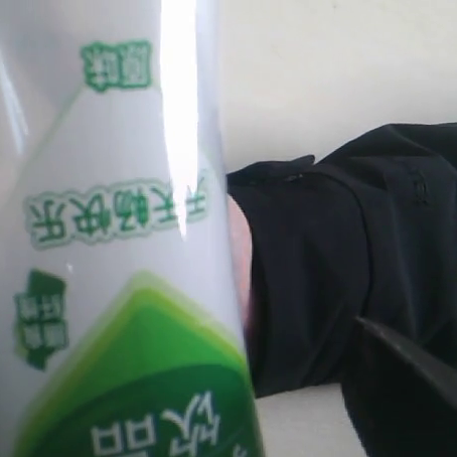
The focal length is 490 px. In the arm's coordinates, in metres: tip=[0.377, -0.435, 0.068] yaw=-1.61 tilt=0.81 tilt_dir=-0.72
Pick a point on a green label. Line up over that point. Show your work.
Green label: at (180, 372)
Where the gripper would land: (49, 347)
Gap right in the image ≈ -0.021 m (measured parallel to the ground, though from here the point appears right of the landing spot)
Gap up in the image ≈ -0.003 m
Image right, in the arm's axes = (cos(yaw), sin(yaw)) = (cos(-1.61), sin(-1.61)) = (-0.039, -0.999)
Image up, in the arm's axes = (-sin(yaw), cos(yaw)) = (0.999, -0.039)
Move = gap right × image right + gap up × image up = -0.021 × (-0.039, -0.999) + (-0.003) × (0.999, -0.039) = (-0.002, 0.021) m
Target = tip + move = (0.377, -0.435) + (-0.002, 0.021) = (0.375, -0.414) m
Length of the move = √((-0.002)² + 0.021²) = 0.021 m
Lined up already (within 0.02 m)? 0.021 ≥ 0.02, so no
